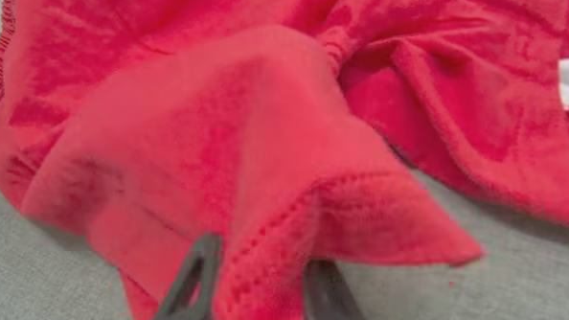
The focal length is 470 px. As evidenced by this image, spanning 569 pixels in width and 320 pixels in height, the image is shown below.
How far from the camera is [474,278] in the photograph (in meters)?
0.139

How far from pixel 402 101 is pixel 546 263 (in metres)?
0.081

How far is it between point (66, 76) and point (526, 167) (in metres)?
0.195

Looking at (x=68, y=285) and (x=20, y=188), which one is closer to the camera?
(x=68, y=285)

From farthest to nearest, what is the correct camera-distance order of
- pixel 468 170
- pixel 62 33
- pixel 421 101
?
1. pixel 62 33
2. pixel 421 101
3. pixel 468 170

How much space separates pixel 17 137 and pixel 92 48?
0.057 metres

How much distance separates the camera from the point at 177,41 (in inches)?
9.42

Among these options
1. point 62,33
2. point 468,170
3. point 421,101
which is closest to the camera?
point 468,170

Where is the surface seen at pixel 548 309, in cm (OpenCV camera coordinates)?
(7.3, 4.2, 12.8)

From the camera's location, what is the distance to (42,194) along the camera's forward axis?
0.560ft

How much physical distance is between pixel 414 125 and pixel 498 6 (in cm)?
6.0

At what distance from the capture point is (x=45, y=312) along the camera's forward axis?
15.9cm

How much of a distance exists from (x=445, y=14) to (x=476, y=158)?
66mm

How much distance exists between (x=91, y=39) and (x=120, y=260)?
0.396 ft

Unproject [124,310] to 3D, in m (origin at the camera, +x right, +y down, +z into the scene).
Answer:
(-0.055, 0.051, 0.153)

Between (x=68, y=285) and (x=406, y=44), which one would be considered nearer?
(x=68, y=285)

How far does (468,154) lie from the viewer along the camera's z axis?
166 millimetres

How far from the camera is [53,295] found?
6.47 inches

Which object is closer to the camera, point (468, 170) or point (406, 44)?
point (468, 170)

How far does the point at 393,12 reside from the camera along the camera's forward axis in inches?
7.86

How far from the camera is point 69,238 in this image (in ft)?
0.603

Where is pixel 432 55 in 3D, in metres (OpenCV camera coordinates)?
(0.056, -0.040, 0.188)

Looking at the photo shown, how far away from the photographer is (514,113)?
17.7cm
